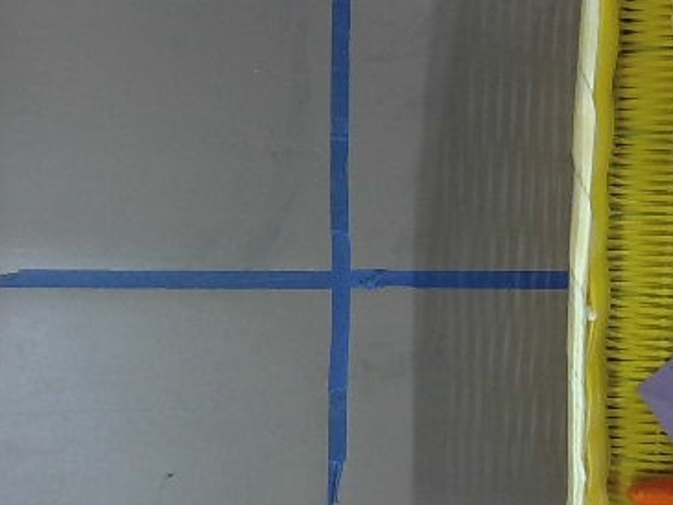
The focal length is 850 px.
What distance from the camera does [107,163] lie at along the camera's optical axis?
0.458 meters

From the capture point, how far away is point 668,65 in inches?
17.98

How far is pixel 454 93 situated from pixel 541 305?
12.6cm

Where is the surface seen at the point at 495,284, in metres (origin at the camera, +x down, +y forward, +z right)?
(0.018, 0.469, 0.087)

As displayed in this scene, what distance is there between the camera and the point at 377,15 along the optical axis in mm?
457

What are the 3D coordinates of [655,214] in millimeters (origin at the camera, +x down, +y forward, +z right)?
(-21, 463, 173)

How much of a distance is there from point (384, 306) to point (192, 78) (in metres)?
0.161

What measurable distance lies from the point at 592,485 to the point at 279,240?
0.204m

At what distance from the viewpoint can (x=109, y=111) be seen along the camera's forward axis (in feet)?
1.497

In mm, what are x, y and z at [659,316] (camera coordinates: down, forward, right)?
(35, 466, 177)

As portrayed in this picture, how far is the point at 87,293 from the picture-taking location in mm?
463

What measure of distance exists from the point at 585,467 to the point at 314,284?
6.59 inches

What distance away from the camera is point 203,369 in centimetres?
46.8

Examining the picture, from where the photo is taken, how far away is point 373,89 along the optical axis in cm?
45.9

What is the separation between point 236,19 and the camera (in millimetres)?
455

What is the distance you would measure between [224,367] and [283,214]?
0.090 m

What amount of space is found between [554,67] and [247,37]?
0.543 ft

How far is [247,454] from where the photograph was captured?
0.471 metres
